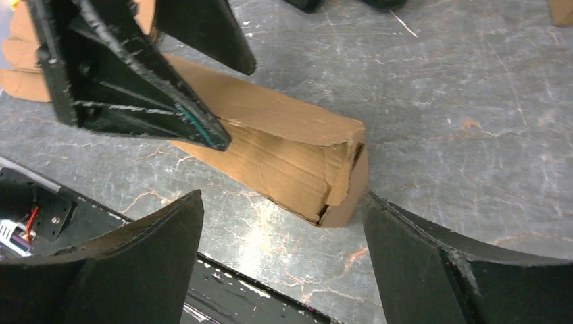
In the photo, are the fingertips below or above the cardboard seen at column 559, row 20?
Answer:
In the photo, the fingertips are below the cardboard seen at column 559, row 20.
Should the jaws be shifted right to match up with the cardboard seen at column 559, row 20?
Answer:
yes
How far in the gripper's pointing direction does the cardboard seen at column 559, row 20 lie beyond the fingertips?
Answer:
About 0.253 meters, forward only.
